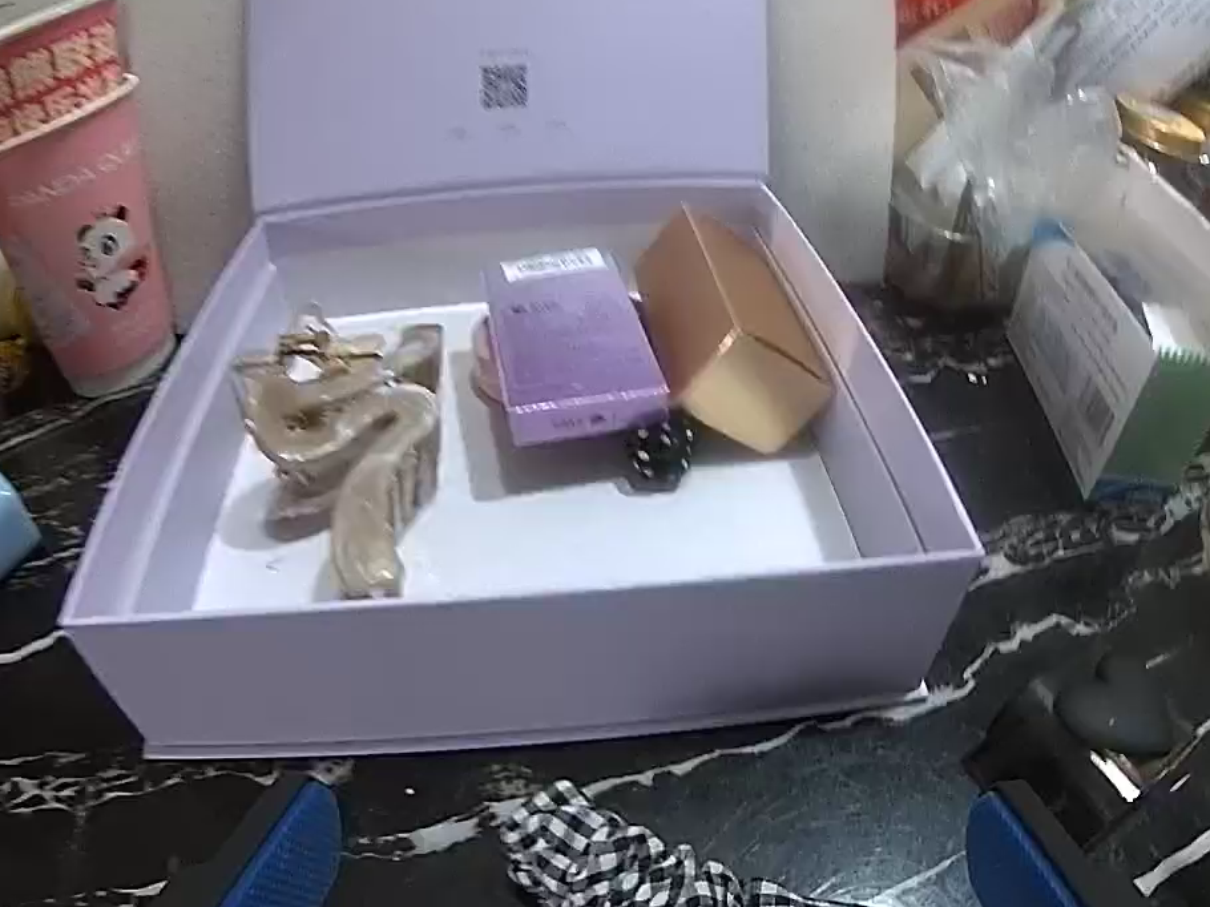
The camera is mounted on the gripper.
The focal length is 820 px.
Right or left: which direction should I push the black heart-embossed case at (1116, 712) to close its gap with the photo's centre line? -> left
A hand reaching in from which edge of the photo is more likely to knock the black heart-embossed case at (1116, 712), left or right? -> right
